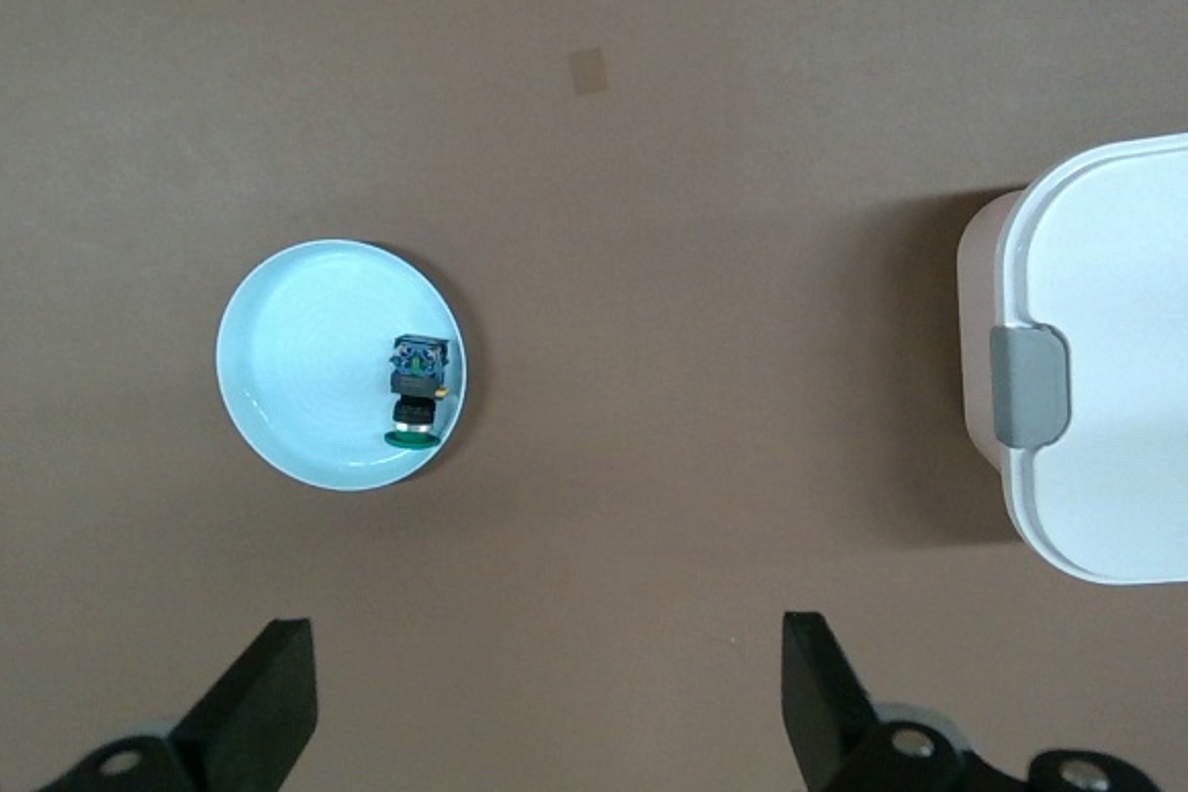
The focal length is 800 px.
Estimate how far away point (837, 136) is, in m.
0.542
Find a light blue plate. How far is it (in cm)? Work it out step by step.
Position in the image: (313, 322)
Opposite edges: (341, 240), (341, 490)
Span in pixels = 490 - 240 = 250 px
Physical span ≈ 18.4 cm
Depth = focal length * physical span / span in pixels = 800 * 18.4 / 250 = 58.9 cm
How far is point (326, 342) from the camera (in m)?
0.584
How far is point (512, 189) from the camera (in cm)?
56.2
